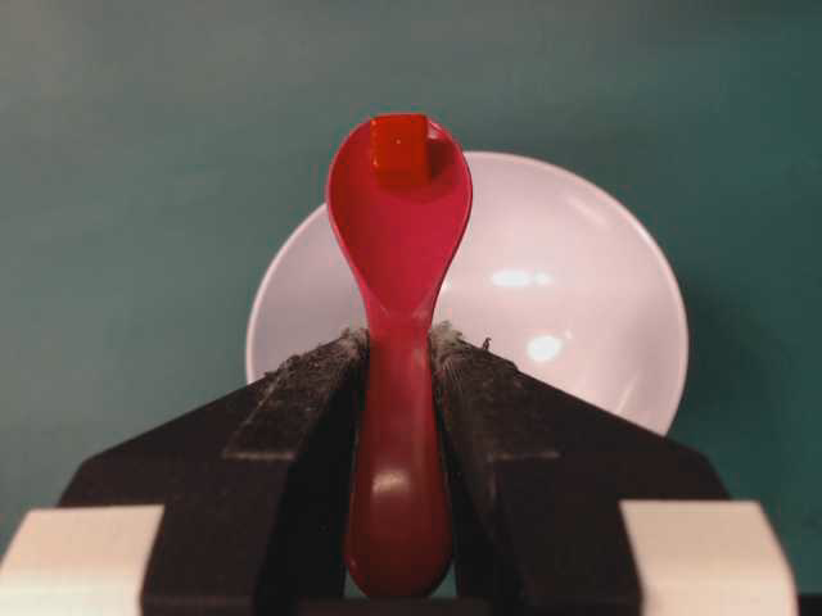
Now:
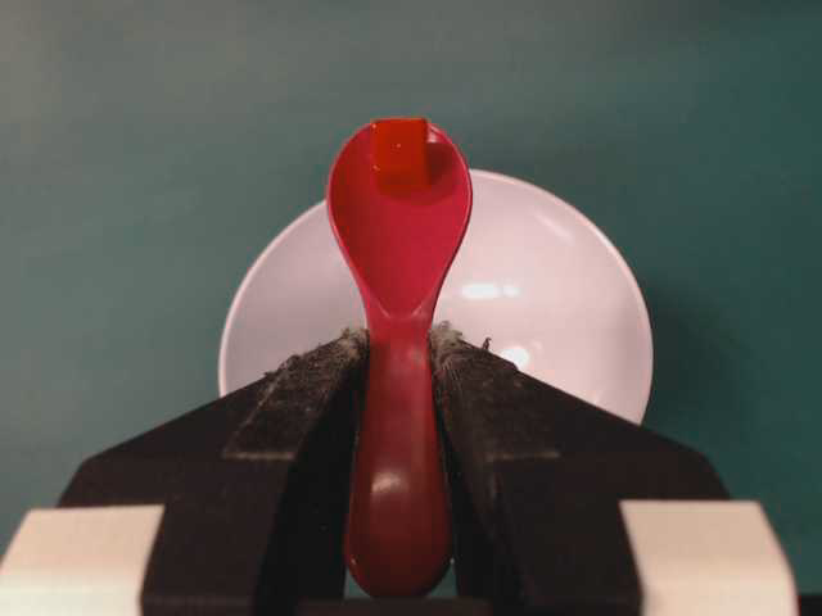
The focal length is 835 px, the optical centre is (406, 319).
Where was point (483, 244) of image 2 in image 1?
[511, 231]
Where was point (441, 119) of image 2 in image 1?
[467, 104]
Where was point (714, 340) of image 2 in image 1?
[751, 329]
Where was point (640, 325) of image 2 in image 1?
[675, 314]
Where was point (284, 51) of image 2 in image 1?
[306, 37]
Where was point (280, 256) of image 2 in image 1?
[304, 245]
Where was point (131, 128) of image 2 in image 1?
[153, 117]
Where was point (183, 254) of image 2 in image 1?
[205, 244]
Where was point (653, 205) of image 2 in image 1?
[686, 190]
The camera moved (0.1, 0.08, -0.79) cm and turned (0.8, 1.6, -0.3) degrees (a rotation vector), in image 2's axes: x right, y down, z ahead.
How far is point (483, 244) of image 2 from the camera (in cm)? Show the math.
Match in image 1: (511, 231)
Lens distortion: small
With the camera's turn undone = (511, 231) rotated by (-0.8, -1.6, 0.3) degrees = (488, 244)
Parallax in x = 488 - 483 = 5 px, too small to triangulate
Depth by eye ≈ 35.1 cm
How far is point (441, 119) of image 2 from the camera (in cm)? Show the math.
Match in image 1: (467, 104)
Lens distortion: small
With the camera's turn undone = (467, 104) rotated by (-0.8, -1.6, 0.3) degrees = (445, 117)
Parallax in x = 445 - 441 = 4 px, too small to triangulate
Depth by eye ≈ 44.0 cm
